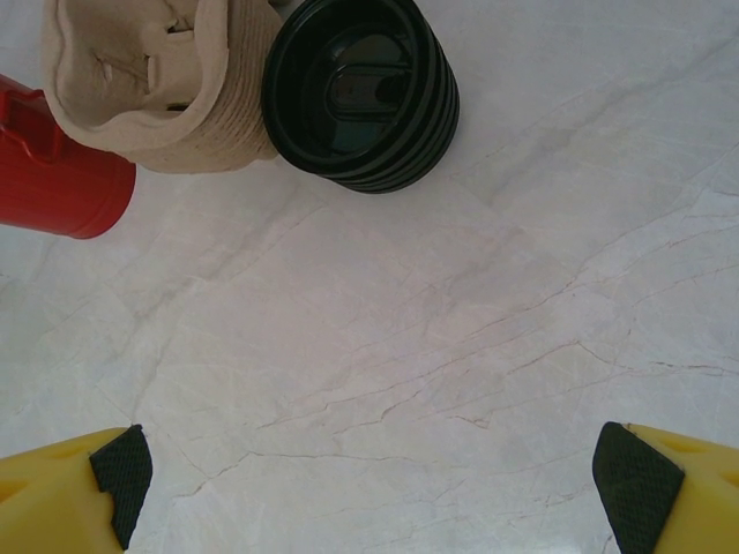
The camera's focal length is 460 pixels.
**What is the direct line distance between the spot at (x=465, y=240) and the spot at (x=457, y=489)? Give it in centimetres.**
Approximately 13.4 cm.

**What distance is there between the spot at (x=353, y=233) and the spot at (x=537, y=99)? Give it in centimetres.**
12.6 cm

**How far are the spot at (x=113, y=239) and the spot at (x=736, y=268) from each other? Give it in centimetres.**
Best guess: 38.4 cm.

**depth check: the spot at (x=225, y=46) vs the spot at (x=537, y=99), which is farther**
My answer is the spot at (x=537, y=99).

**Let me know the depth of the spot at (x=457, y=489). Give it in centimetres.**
About 24.1 cm from the camera.

